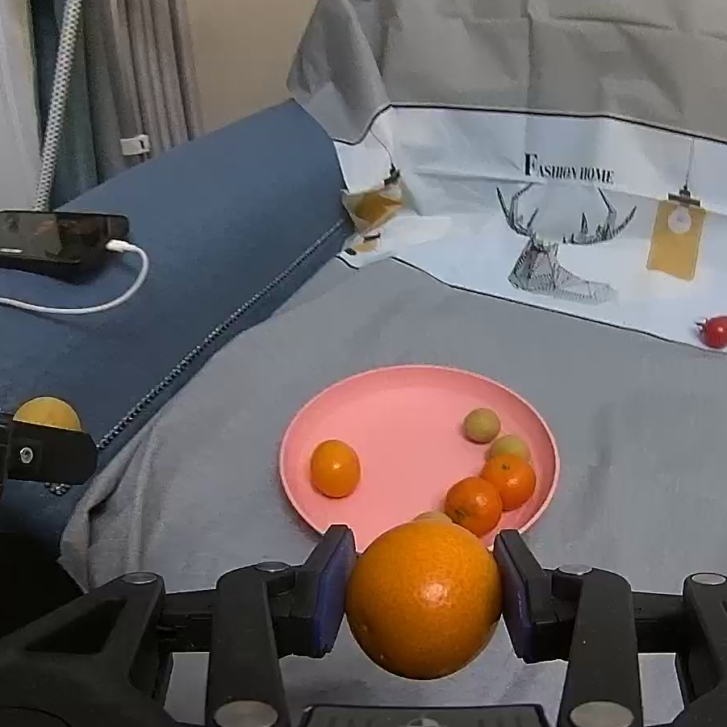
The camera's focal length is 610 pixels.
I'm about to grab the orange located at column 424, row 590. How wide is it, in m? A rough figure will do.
0.03 meters
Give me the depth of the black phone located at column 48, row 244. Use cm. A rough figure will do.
39 centimeters
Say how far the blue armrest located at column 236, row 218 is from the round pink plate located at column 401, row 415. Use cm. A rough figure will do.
25 centimeters
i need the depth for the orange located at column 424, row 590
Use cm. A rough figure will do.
11 centimeters
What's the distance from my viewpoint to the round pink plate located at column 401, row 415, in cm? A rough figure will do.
49 centimeters
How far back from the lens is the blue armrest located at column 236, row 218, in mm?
540 millimeters
